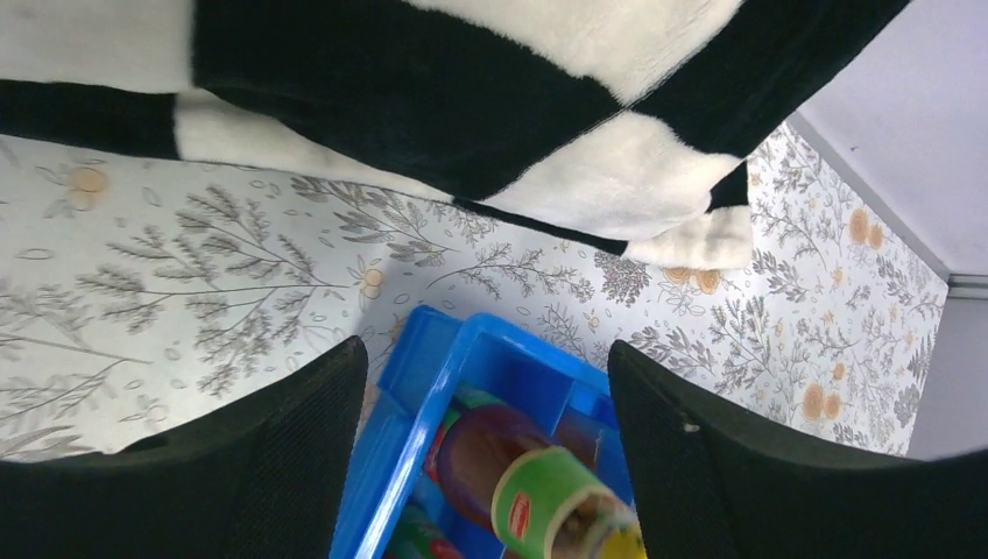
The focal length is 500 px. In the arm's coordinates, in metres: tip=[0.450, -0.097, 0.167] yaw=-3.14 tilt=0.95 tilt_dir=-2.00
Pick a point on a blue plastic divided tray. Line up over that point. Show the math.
Blue plastic divided tray: at (402, 425)
Going straight down, the gripper lands at: (353, 308)
Offset right in the picture ≈ 0.004 m
Offset up in the picture ≈ -0.049 m
Picture right, in the arm's axes = (cos(yaw), sin(yaw)) = (cos(-3.14), sin(-3.14)) = (-1.000, -0.002)
Picture up, in the arm's axes = (-sin(yaw), cos(yaw)) = (0.002, -1.000)
Move = offset right * picture right + offset up * picture up = 0.004 * (-1.000, -0.002) + (-0.049) * (0.002, -1.000) = (-0.004, 0.049) m
New position = tip + move = (0.450, -0.097) + (-0.004, 0.049) = (0.446, -0.048) m
Length of the move = sqrt((-0.004)^2 + 0.049^2) = 0.049 m
Lined up to begin with (within 0.02 m)? 0.049 >= 0.02, so no
